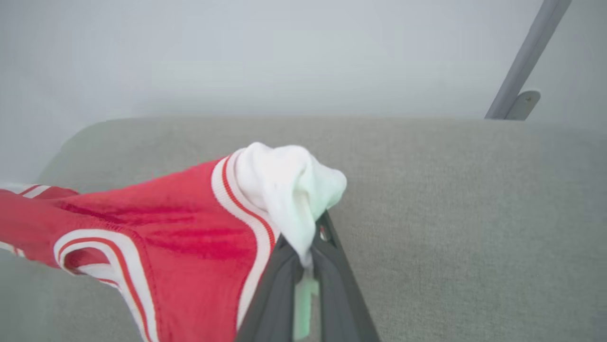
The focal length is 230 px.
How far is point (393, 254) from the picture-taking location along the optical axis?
25.1cm

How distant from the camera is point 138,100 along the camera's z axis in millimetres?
689

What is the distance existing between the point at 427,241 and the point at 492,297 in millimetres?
72

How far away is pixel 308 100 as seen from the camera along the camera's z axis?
552 millimetres

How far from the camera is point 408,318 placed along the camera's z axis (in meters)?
0.22

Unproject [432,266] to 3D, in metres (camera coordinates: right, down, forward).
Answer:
(0.133, 0.098, 0.238)

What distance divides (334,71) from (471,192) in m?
0.33

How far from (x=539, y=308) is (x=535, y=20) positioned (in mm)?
396

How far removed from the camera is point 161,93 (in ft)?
2.12

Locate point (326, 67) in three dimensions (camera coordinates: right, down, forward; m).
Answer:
(0.048, -0.208, 0.475)

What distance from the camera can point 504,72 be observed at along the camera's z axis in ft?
1.32

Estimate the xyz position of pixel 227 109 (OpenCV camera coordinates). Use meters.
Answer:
(-0.203, -0.164, 0.638)

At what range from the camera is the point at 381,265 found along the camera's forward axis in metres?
0.25

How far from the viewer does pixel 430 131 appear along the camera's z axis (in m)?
0.35

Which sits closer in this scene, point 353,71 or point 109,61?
point 353,71

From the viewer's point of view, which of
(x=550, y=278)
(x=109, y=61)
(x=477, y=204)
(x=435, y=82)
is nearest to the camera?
(x=550, y=278)

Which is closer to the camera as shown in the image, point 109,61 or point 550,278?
point 550,278

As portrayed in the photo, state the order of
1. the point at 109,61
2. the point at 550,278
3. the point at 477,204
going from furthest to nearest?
the point at 109,61, the point at 477,204, the point at 550,278

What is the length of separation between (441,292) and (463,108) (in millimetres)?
405

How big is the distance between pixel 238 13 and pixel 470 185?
465mm

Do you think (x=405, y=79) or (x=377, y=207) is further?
(x=405, y=79)

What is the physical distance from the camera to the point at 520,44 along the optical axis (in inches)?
14.28

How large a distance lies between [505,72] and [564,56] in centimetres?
15.1
